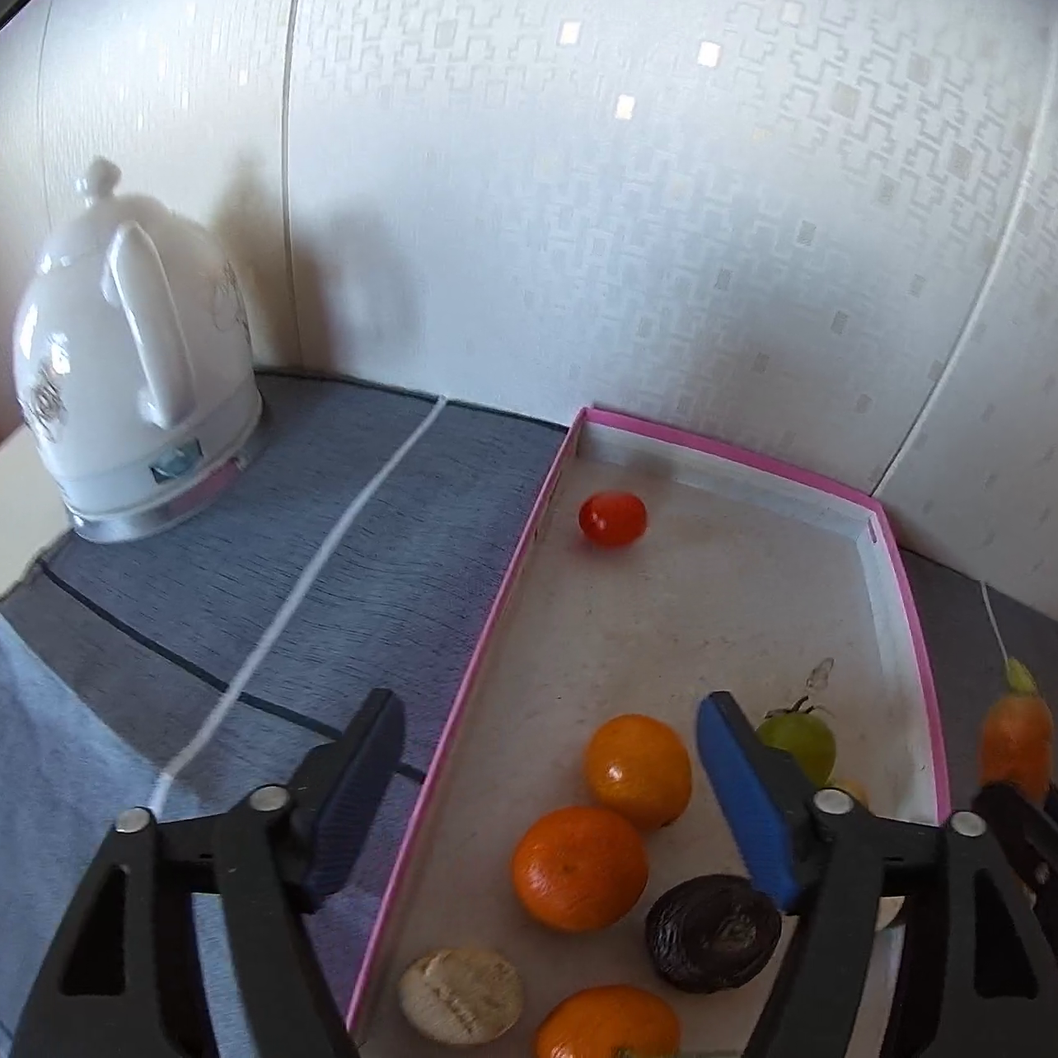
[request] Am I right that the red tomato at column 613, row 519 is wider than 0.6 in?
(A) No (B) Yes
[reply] (B) Yes
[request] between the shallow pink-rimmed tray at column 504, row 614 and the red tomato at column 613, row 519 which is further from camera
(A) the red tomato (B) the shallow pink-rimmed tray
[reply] (A) the red tomato
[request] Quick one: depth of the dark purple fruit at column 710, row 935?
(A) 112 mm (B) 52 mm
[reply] (A) 112 mm
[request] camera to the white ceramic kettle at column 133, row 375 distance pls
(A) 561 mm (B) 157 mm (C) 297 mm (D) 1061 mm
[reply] (B) 157 mm
